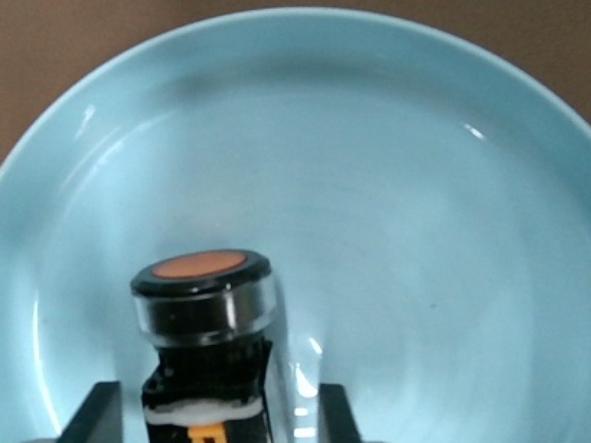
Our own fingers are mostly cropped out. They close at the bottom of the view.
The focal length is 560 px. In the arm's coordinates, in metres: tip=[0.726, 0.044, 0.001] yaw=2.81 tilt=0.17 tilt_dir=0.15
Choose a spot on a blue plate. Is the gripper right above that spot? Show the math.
Blue plate: at (479, 227)
Going straight down, the gripper lands at: (217, 429)
Error right in the picture: about 0.071 m
Error up in the picture: about 0.061 m
Picture right, in the arm's axes = (cos(yaw), sin(yaw)) = (cos(2.81), sin(2.81)) = (-0.946, 0.326)
Picture up, in the arm's axes = (-sin(yaw), cos(yaw)) = (-0.326, -0.946)
Move = error right * picture right + error up * picture up = 0.071 * (-0.946, 0.326) + 0.061 * (-0.326, -0.946) = (-0.087, -0.035) m
Target = tip + move = (0.726, 0.044) + (-0.087, -0.035) = (0.639, 0.009) m
Length of the move = sqrt((-0.087)^2 + (-0.035)^2) = 0.094 m
Lined up (within 0.02 m)? 0.094 >= 0.02, so no
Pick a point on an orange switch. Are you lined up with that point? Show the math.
Orange switch: at (206, 407)
Going straight down, the gripper lands at: (217, 429)
Error right in the picture: about 0.006 m
Error up in the picture: about 0.026 m
Picture right, in the arm's axes = (cos(yaw), sin(yaw)) = (cos(2.81), sin(2.81)) = (-0.946, 0.326)
Picture up, in the arm's axes = (-sin(yaw), cos(yaw)) = (-0.326, -0.946)
Move = error right * picture right + error up * picture up = 0.006 * (-0.946, 0.326) + 0.026 * (-0.326, -0.946) = (-0.014, -0.023) m
Target = tip + move = (0.726, 0.044) + (-0.014, -0.023) = (0.712, 0.021) m
Length of the move = sqrt((-0.014)^2 + (-0.023)^2) = 0.027 m
Lined up (within 0.02 m)? 0.027 >= 0.02, so no
